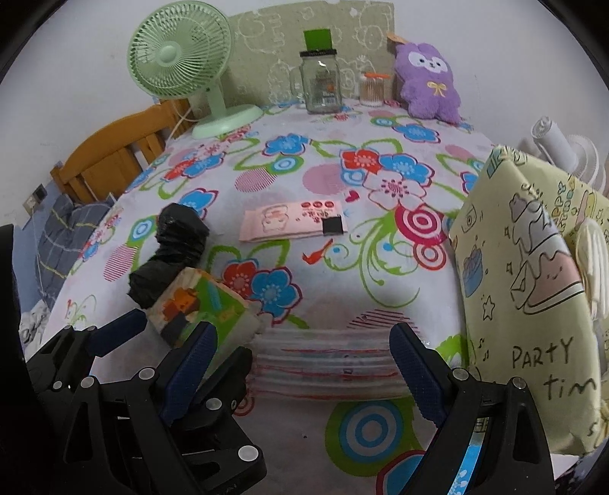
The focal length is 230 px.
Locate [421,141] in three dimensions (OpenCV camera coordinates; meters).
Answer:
(0.182, -0.183, 0.293)

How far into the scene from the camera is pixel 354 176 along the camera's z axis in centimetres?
24.4

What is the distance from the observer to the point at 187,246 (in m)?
0.18

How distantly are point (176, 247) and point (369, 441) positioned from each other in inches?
7.76

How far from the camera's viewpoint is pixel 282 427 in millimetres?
110

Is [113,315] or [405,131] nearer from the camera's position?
[113,315]

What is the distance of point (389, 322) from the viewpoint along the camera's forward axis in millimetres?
142

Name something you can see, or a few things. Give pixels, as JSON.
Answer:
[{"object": "yellow bag", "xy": [533, 305]}]

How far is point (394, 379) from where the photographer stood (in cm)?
11.6

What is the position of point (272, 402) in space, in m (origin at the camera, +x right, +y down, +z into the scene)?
(-0.018, 0.084, 0.120)

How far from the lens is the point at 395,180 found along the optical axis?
23.3 centimetres

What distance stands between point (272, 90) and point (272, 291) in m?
0.55

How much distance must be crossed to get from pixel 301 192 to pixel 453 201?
16.3 cm

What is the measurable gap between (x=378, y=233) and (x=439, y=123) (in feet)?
1.17

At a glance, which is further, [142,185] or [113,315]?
[142,185]

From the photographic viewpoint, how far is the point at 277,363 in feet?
0.43

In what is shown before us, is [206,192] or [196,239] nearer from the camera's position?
[196,239]

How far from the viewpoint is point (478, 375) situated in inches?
3.57
